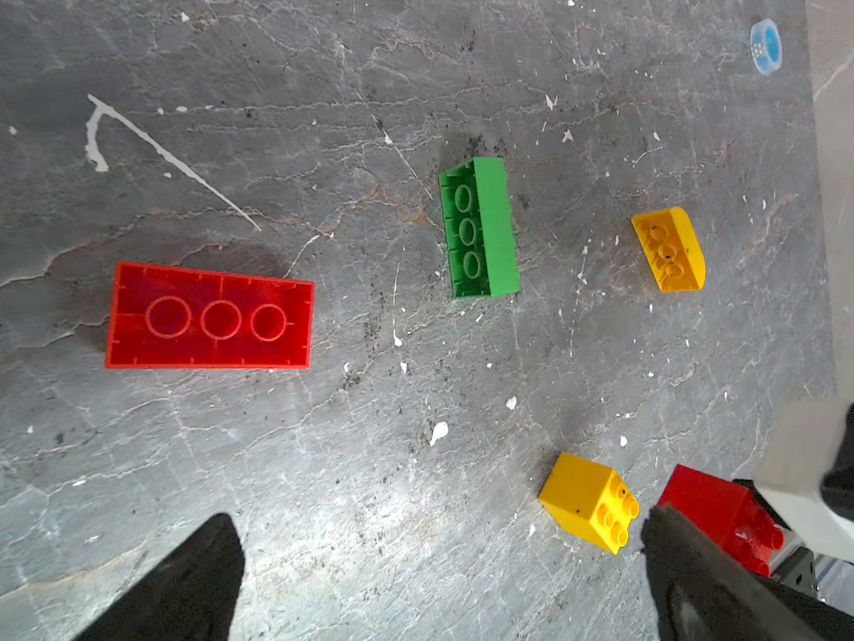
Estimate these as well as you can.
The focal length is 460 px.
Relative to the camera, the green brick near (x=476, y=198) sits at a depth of 0.225 metres.
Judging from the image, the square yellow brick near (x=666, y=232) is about 0.063 metres long.
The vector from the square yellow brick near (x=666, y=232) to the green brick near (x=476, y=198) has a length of 0.179 metres.
